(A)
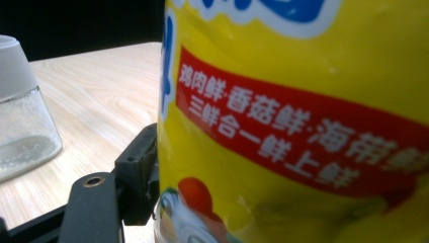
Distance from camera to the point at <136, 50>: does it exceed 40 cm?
yes
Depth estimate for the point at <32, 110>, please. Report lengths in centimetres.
18.2 cm
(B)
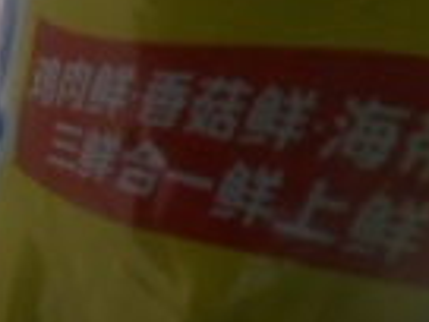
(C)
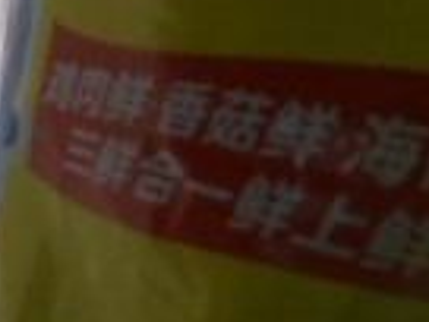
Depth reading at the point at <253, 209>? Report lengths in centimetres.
5.5 cm
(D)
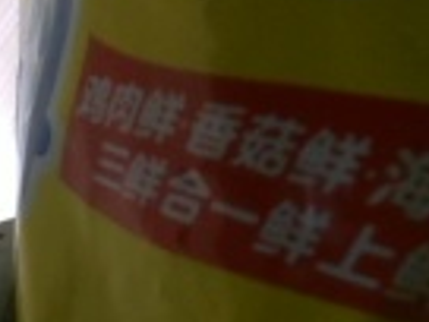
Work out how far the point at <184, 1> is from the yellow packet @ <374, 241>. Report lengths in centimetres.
2.5 cm
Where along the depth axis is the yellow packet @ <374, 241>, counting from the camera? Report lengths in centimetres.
5.5 cm
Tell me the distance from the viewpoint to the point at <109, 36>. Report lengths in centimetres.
6.4 cm
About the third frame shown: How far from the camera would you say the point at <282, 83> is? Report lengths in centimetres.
5.4 cm
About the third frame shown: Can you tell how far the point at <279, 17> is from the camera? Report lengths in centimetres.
5.3 cm
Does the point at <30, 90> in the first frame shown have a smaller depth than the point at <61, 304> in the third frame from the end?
no
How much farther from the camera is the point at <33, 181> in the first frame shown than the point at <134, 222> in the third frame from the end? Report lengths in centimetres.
13.1 cm
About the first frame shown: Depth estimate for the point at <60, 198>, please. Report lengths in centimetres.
17.1 cm
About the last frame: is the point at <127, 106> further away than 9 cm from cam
no
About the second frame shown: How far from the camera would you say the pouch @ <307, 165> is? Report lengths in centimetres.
5.3 cm
